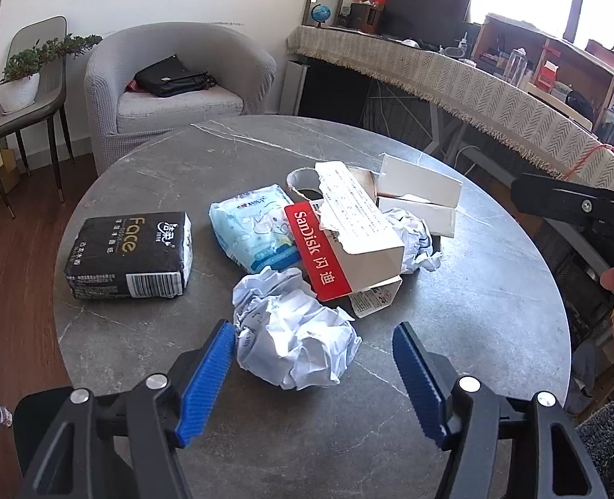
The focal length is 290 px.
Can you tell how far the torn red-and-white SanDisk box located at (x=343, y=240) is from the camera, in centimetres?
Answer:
Looks like 13 centimetres.
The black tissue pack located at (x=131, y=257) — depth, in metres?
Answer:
Somewhere near 0.13 metres.
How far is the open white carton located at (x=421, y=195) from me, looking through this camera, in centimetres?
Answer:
Roughly 22 centimetres from the viewpoint.
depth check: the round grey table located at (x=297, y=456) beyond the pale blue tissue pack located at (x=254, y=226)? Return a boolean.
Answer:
false
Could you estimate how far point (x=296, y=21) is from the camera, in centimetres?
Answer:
130 centimetres, roughly.
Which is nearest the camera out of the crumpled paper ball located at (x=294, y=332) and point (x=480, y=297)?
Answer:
That's the crumpled paper ball located at (x=294, y=332).
